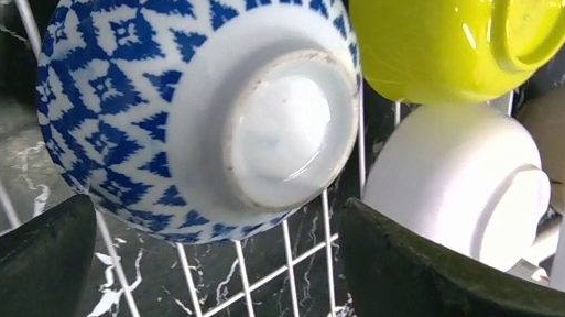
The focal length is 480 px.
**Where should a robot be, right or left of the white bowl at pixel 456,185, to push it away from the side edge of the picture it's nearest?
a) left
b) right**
b

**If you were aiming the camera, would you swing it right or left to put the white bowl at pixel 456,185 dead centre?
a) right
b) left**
a

